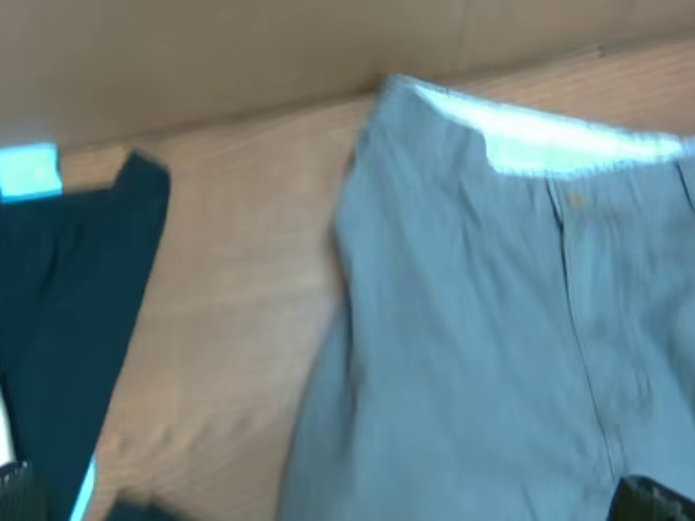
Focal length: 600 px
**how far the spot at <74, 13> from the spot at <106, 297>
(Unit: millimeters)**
209 millimeters

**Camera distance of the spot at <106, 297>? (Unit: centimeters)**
47 centimeters

